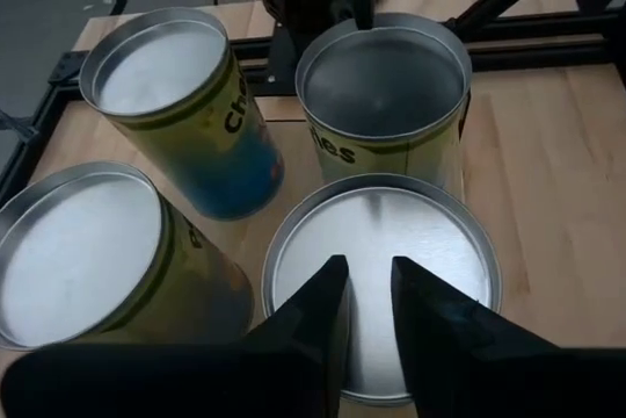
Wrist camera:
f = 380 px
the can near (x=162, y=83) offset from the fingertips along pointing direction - 7 cm
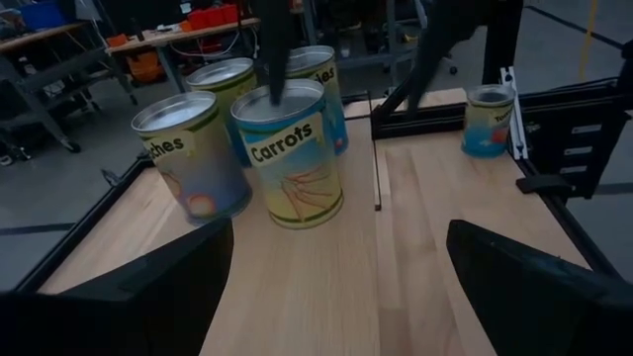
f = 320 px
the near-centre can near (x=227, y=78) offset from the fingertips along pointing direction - 22 cm
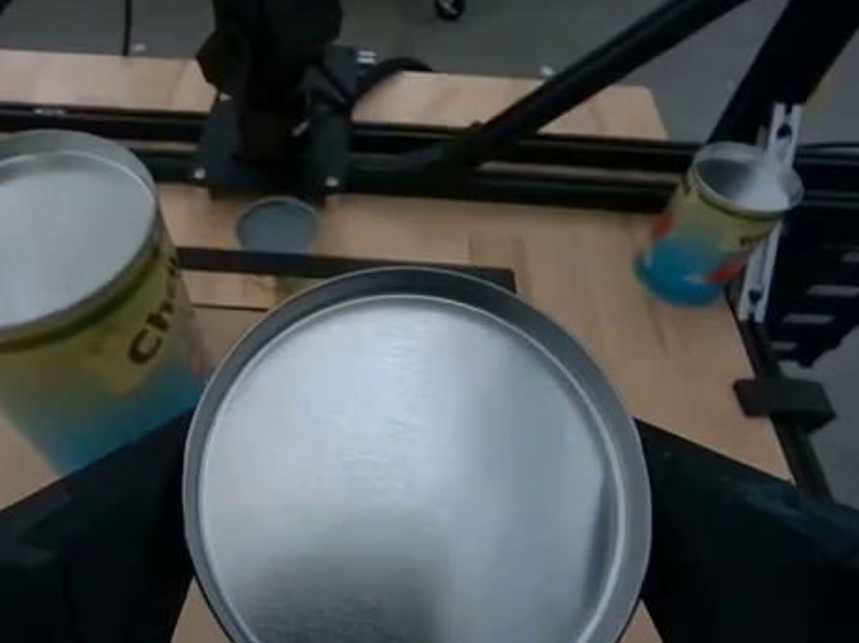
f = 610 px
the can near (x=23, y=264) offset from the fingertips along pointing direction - 5 cm
